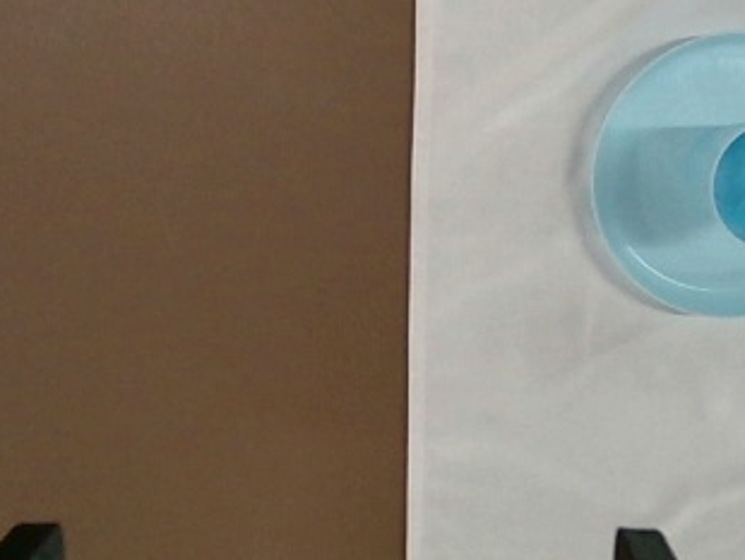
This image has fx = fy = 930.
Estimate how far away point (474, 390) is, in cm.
64.1
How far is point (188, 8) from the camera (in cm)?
60.2
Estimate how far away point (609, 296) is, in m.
0.628
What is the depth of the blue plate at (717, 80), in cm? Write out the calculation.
Physical size ≈ 18.3 cm
Edges: (735, 34), (735, 313)
Size in pixels = 313 − 34 = 279 px
Distance = focal length × physical size / size in pixels = 930 × 18.3 / 279 = 61.0 cm
